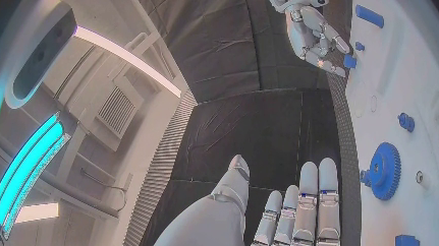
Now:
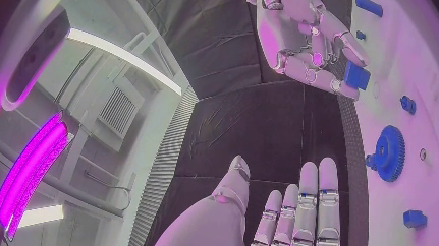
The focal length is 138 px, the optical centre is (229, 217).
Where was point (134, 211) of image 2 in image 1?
[130, 212]
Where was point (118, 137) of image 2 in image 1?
[116, 137]
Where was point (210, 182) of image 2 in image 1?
[206, 186]
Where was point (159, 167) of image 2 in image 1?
[156, 169]
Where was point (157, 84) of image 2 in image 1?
[157, 86]
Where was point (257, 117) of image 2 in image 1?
[254, 123]
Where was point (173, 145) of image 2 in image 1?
[170, 148]
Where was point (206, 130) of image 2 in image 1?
[203, 134]
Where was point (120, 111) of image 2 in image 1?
[119, 110]
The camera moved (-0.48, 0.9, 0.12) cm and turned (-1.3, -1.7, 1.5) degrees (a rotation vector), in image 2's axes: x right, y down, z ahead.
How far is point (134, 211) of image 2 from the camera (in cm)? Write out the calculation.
Match in image 1: (130, 212)
Lens distortion: too large to triangulate
Estimated depth ≈ 143.5 cm
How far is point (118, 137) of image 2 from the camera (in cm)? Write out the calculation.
Match in image 1: (116, 137)
Lens distortion: too large to triangulate
Estimated depth ≈ 162.1 cm
